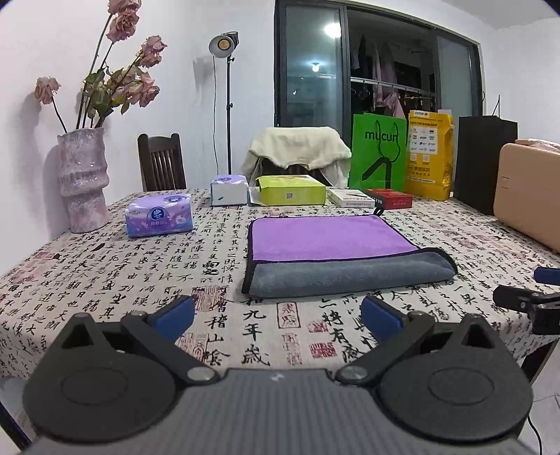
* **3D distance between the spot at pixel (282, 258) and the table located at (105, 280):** 264 millimetres
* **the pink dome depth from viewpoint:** no pink dome in this image
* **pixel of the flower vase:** (82, 177)
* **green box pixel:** (290, 189)
